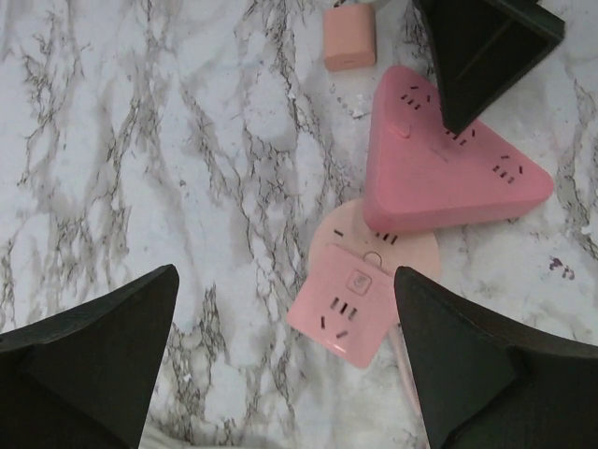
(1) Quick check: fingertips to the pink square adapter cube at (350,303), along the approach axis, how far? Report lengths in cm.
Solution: I'd say 2.8 cm.
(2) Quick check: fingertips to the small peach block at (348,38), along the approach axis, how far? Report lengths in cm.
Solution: I'd say 22.8 cm.
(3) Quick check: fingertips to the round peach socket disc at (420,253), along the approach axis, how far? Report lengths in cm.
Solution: I'd say 8.0 cm.
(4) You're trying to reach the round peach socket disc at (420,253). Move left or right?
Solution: Right.
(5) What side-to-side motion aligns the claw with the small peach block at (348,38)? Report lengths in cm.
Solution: It's 4.4 cm to the right.
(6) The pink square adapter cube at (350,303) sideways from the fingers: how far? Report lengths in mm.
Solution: 37 mm to the right, more or less.
